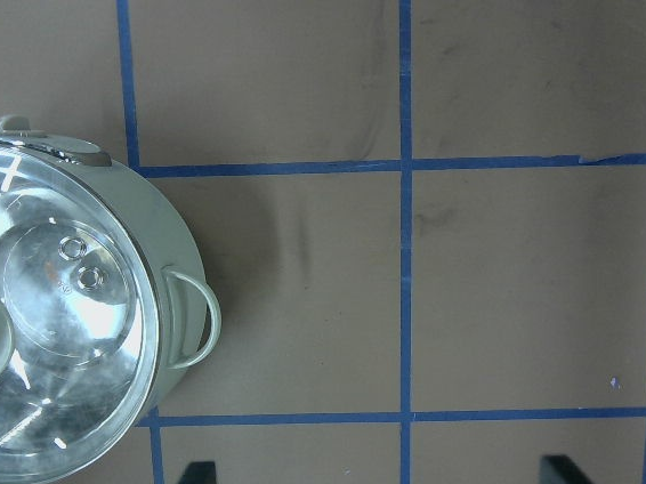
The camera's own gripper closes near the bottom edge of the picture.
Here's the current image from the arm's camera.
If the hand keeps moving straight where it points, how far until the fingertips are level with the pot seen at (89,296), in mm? roughly 276 mm
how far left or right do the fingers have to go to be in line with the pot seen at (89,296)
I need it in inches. left: 8.4 in
